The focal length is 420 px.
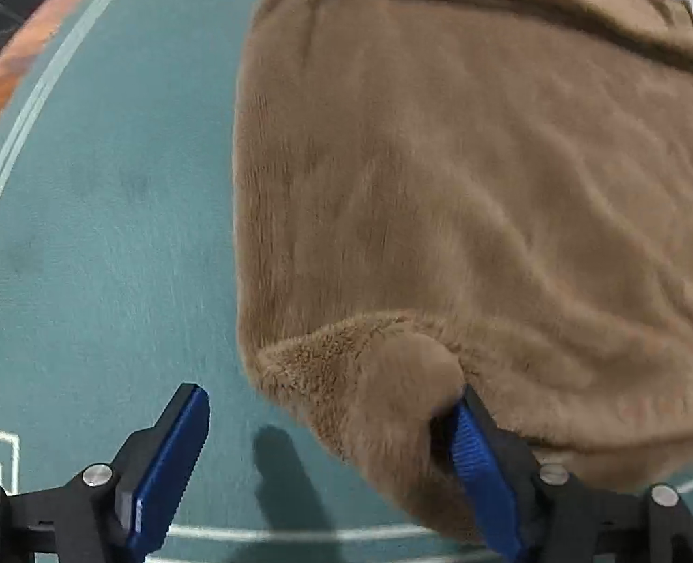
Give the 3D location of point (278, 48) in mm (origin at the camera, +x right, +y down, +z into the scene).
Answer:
(-36, -127, 201)

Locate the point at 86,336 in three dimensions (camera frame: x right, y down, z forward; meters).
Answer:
(-0.102, 0.022, 0.142)

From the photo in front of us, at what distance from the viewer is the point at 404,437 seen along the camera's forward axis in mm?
99

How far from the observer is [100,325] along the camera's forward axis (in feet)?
0.47

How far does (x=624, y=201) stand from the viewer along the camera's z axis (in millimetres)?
177

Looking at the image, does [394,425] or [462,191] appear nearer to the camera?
[394,425]

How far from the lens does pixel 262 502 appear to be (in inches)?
4.81

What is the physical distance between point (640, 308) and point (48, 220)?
0.28 meters

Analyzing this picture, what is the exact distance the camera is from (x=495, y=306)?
149 millimetres

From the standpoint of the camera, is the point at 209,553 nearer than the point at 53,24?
Yes

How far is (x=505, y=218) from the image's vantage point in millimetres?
166

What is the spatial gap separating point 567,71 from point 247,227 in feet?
0.74

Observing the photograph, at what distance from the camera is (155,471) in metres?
0.07

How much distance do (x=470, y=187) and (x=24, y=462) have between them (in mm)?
217

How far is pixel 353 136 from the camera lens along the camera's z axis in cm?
18.0

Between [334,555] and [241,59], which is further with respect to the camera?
[241,59]

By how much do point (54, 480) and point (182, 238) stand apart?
4.42 inches
